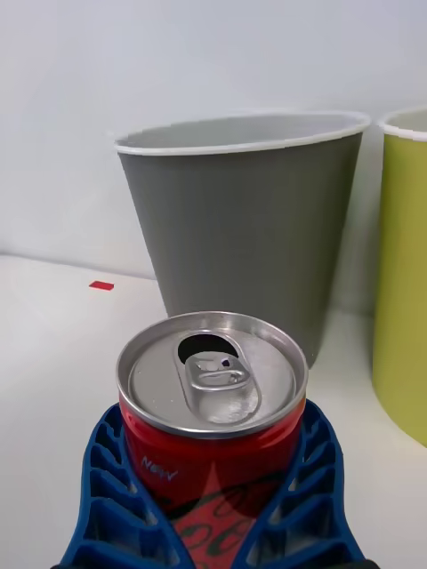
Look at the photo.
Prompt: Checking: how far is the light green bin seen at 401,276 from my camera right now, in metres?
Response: approximately 0.234 metres

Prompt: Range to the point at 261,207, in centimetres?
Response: approximately 22.4 centimetres

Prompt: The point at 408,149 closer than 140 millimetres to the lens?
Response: nope

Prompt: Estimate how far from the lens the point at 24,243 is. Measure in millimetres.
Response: approximately 659 millimetres

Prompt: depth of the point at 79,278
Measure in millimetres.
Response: approximately 586 millimetres

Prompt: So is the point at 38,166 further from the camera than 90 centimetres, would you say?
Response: nope

